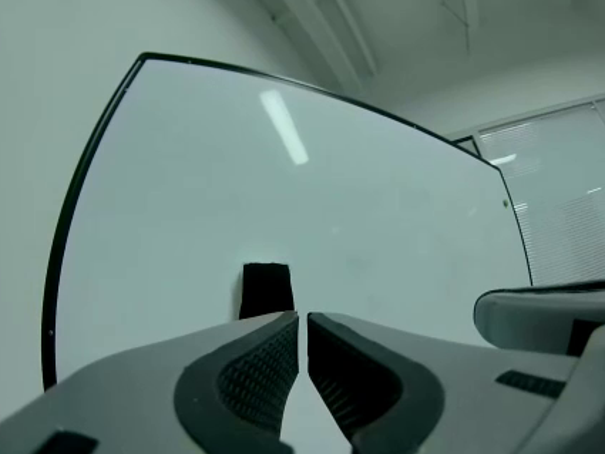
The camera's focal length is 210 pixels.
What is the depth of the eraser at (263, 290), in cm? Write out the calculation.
Real size ≈ 5.4 cm
Edges: (241, 290), (291, 290)
Apparent size = 291 - 241 = 50 px
Depth = focal length · real size / apparent size = 210 · 5.4 / 50 = 22.7 cm
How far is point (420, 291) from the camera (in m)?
0.323
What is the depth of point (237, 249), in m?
0.245
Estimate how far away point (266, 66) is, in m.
1.321
